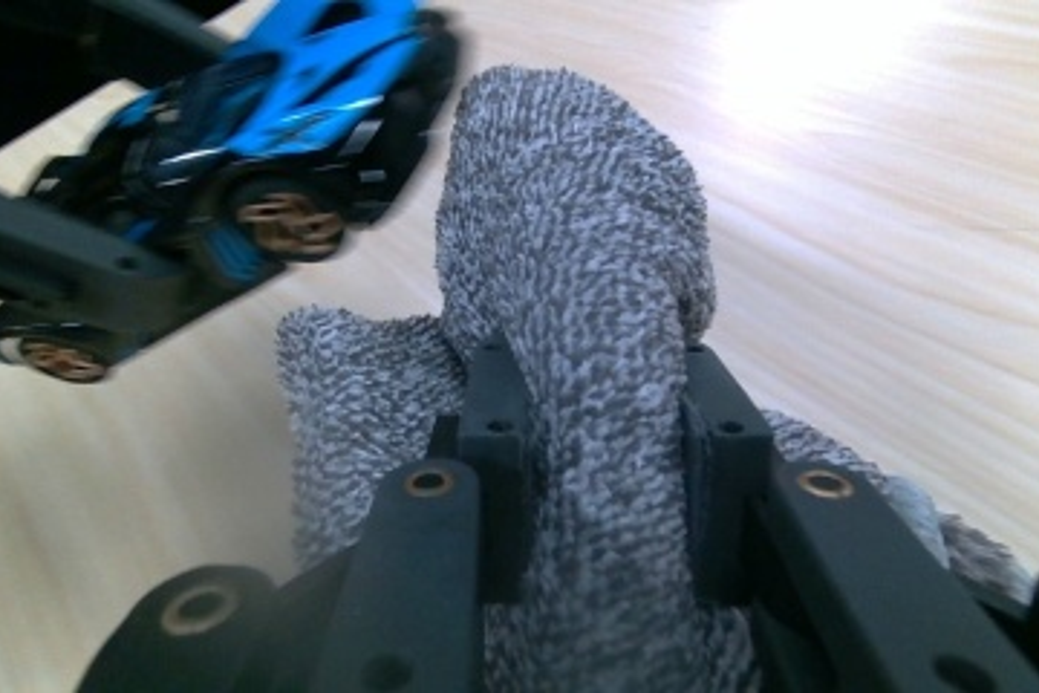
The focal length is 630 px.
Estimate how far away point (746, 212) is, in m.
0.239
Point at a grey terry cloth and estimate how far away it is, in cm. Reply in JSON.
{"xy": [572, 267], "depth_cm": 8.6}
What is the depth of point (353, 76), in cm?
11.6
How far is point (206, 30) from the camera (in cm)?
16.1
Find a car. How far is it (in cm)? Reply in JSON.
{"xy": [261, 154], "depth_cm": 11.2}
